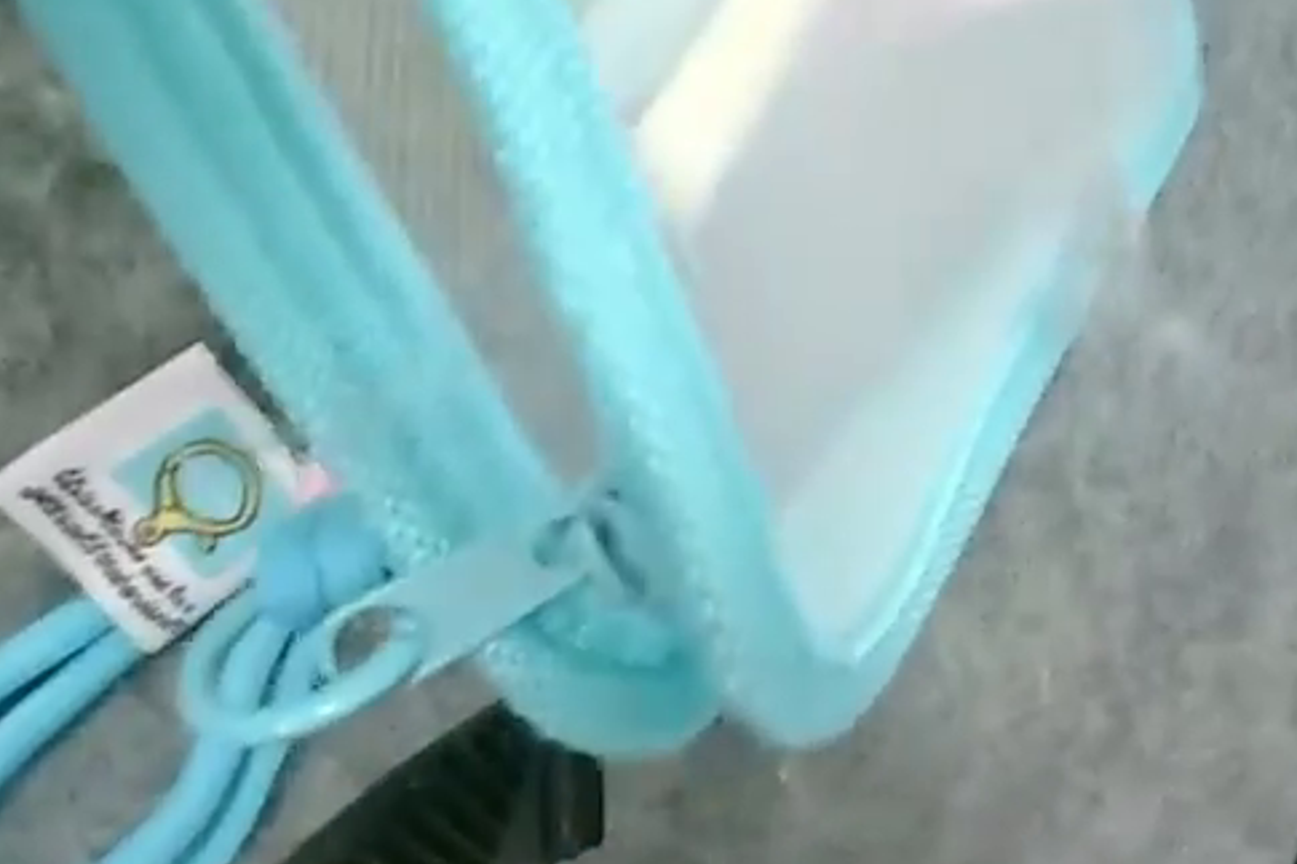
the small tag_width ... 3 centimeters
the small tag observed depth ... 15 centimeters
